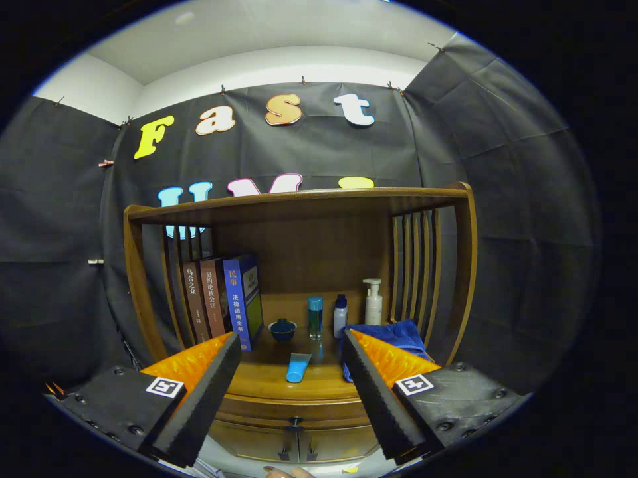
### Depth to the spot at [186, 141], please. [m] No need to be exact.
1.3

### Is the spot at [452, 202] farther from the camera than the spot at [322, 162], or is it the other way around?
spot at [322, 162]

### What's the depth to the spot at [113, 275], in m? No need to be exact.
0.9

